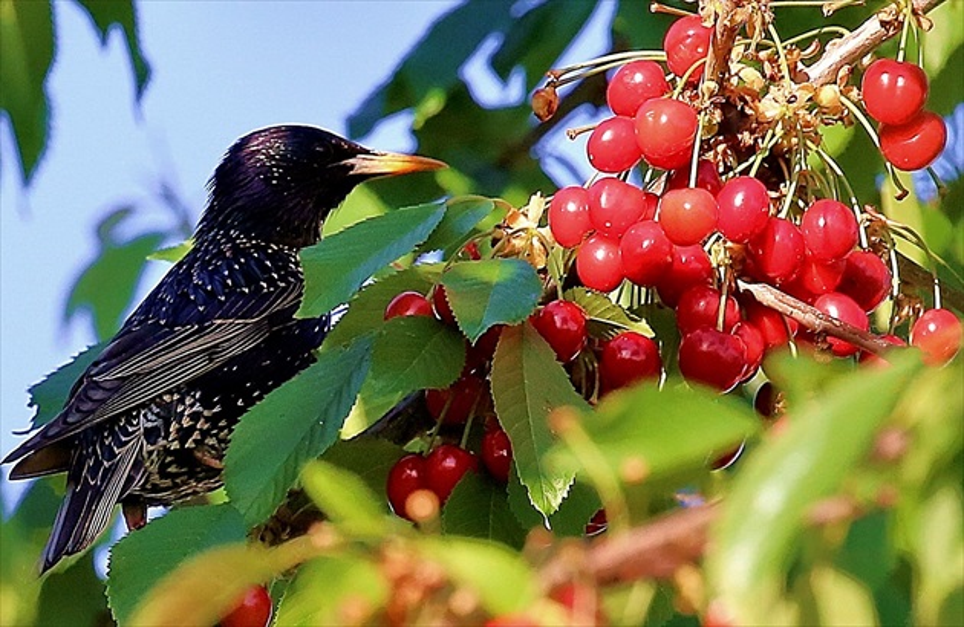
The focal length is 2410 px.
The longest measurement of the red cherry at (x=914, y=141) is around 1.6 cm.
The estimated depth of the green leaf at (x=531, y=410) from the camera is 50.7 cm.
